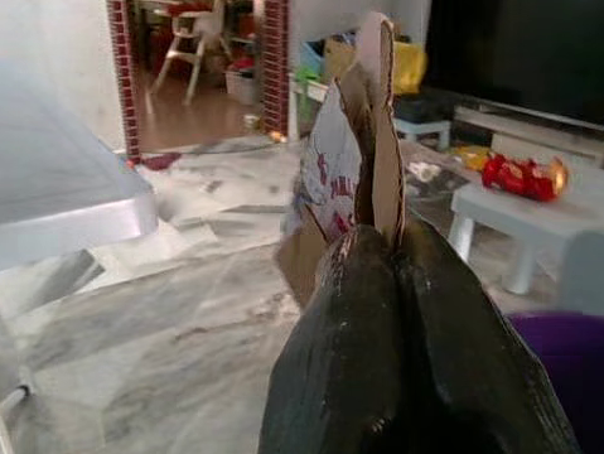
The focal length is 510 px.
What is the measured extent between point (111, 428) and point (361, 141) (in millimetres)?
1196

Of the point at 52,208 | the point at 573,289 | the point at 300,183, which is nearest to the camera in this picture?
the point at 300,183

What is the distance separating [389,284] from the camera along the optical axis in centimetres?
7.3

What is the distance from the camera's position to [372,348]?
0.06 metres

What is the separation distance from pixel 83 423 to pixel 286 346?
1.25m

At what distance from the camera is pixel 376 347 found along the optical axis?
61 mm

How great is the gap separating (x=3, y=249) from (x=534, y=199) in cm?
104.3

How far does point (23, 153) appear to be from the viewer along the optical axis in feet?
1.93

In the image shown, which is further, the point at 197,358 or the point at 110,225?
the point at 197,358

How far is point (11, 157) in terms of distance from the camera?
576 millimetres

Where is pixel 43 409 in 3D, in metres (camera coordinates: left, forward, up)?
(0.568, 1.186, -0.401)

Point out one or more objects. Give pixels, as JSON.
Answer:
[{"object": "dark television", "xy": [531, 39]}]

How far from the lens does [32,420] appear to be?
1.15 m

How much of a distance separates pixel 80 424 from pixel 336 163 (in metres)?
1.21

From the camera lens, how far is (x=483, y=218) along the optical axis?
1106mm

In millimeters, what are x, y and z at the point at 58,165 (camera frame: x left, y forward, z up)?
(254, 552, 65)

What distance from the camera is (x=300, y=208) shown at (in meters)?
0.16

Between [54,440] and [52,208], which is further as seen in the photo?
[54,440]
